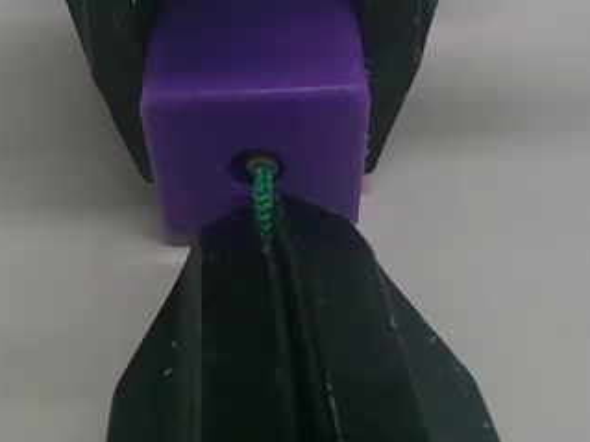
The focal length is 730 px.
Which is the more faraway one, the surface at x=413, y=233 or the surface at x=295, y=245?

surface at x=413, y=233

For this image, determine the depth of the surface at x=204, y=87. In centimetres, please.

9.0

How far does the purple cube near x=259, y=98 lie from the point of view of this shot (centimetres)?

9.0

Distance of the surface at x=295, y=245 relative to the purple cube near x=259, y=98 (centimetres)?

1.9

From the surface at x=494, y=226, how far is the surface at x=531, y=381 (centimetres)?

2.4

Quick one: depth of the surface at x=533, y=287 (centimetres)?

10.9

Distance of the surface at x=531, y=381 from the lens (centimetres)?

10.1

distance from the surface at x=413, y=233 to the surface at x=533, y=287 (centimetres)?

1.8

